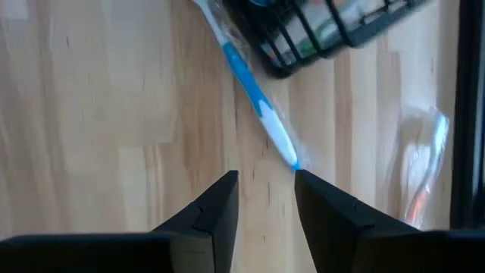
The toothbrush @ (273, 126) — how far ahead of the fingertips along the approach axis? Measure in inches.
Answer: 3.3
